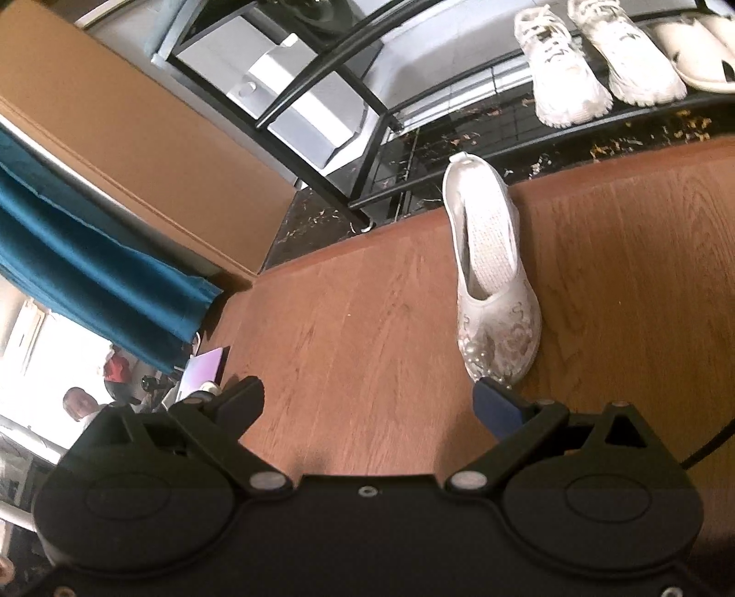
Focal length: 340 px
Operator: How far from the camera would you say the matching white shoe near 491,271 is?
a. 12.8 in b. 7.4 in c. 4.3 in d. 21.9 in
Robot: a
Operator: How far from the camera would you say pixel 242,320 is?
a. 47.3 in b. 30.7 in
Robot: b
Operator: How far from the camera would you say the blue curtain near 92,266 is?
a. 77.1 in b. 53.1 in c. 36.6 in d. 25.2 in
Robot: d
